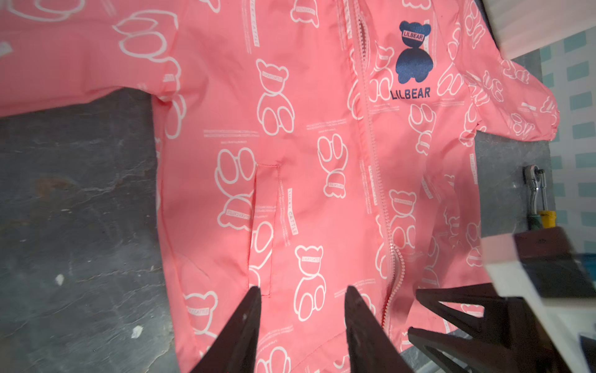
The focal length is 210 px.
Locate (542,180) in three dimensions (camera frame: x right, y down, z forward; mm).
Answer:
(486, -4, 414)

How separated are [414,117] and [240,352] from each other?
11.10 inches

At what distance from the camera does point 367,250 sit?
0.226 m

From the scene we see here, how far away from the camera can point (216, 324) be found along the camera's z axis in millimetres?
159

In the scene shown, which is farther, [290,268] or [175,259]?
[290,268]

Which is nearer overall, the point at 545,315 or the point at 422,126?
the point at 545,315

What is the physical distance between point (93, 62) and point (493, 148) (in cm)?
52.5

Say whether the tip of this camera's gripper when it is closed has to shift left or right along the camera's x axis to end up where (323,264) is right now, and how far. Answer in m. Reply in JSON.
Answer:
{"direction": "right", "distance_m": 0.024}

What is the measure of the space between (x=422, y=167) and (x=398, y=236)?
0.291ft

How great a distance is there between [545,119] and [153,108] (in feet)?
2.074

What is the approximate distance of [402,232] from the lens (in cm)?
24.2

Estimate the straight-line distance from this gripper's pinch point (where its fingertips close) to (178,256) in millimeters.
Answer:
103

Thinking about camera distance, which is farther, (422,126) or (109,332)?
(422,126)

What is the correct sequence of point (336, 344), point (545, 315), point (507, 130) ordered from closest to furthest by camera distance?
1. point (545, 315)
2. point (336, 344)
3. point (507, 130)

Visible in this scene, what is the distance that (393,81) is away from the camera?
0.251 metres

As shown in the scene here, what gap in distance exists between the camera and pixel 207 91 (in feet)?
0.539

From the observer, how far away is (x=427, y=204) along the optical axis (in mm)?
262

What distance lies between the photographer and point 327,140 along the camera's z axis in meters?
0.212

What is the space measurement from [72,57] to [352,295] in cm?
19.5

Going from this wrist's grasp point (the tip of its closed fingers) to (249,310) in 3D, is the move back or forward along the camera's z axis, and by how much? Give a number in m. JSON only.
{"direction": "back", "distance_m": 0.017}

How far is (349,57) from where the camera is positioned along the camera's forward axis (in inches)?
8.59

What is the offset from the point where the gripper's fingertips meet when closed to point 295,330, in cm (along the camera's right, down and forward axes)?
(-0.3, 7.5, 9.4)

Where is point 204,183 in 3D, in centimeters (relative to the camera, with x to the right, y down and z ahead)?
(-7.4, 0.1, 16.2)

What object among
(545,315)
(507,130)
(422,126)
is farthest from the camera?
(507,130)

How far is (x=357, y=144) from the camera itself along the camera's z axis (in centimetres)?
22.6

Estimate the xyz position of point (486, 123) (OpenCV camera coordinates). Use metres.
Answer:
(0.299, -0.088, 0.332)

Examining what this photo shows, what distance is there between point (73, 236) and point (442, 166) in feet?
1.224
